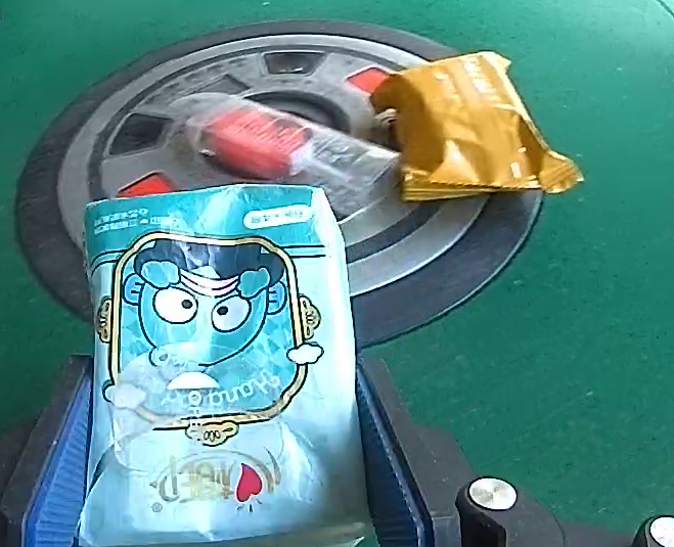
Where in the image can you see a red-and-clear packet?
[272, 144]

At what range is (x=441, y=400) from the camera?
0.586 ft

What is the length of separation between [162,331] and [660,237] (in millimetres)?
191

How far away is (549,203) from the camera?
0.763 feet

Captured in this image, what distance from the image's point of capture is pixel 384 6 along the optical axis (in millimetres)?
352

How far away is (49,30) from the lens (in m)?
0.364

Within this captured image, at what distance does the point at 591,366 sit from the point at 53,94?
11.32 inches

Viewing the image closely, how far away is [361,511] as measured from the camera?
101mm

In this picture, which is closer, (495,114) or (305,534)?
(305,534)

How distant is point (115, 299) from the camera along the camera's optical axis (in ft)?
0.370

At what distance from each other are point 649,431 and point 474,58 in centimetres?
15.9

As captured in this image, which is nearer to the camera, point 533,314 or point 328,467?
point 328,467

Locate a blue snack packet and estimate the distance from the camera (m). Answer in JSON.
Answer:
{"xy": [221, 364], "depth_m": 0.109}

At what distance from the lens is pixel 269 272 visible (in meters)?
0.119

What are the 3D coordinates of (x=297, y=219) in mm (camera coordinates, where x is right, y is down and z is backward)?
(-8, -11, -126)

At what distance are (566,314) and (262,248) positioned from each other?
0.119 meters

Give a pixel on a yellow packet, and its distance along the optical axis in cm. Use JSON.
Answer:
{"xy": [472, 129], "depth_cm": 22.0}

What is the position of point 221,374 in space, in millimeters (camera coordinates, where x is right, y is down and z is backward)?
(-20, 18, -108)

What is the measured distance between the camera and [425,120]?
0.746ft

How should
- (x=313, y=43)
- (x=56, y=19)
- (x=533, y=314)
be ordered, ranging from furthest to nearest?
(x=56, y=19) > (x=313, y=43) > (x=533, y=314)
